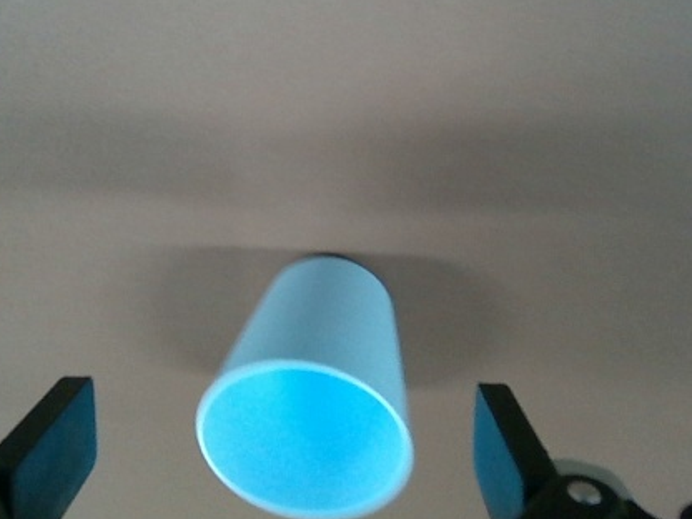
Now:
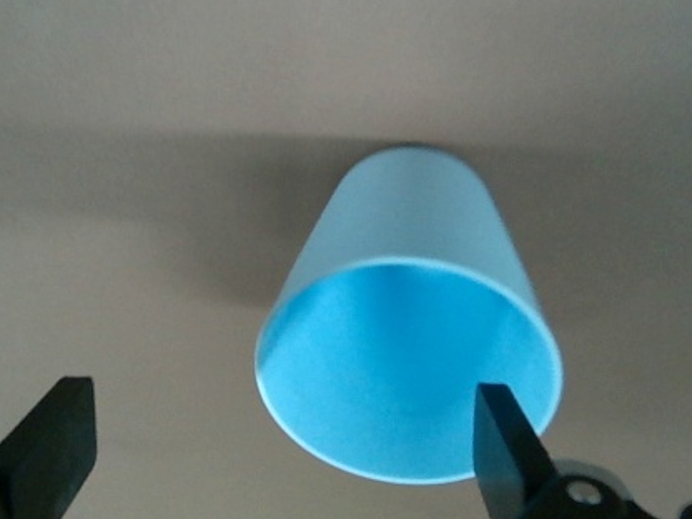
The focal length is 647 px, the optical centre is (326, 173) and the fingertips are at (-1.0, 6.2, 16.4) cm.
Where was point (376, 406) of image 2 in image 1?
[294, 461]
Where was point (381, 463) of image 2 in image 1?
[296, 503]
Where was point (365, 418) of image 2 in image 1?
[284, 472]
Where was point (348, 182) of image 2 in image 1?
[274, 284]
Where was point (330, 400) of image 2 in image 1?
[257, 457]
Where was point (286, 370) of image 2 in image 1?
[223, 432]
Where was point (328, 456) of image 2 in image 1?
[253, 498]
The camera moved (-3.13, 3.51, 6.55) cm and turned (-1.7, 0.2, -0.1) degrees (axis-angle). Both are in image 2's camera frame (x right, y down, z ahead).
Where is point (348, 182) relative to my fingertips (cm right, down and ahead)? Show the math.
Same point in image 1: (274, 284)
Lens distortion: small
Corrected for the turn = (274, 284) rotated by (1.7, -0.2, 0.1) degrees = (272, 264)
Parallax in y = 264 − 182 = 82 px
Pixels from centre = 264 − 173 = 91 px
Depth = (focal length × move down − pixels from centre × move ahead) / parallax = (647 × 3.51 − 91 × 6.55) / 82 = (2270.97 − 596.05) / 82 = 1674.92 / 82 = 20.4 cm
Right of the camera = (x − centre x) × depth / focal length = (348 − 326) × 20.4 / 647 = 0.7 cm
Down from the camera = (y − centre y) × depth / focal length = (182 − 173) × 20.4 / 647 = 0.3 cm
From the fingertips = (right, down, depth) − fingertips = (0.7, 0.3, 20.4) − (-1.0, 6.2, 16.4) = (1.7, -5.9, 4.0) cm
Would closing now pinch that exact spot? no
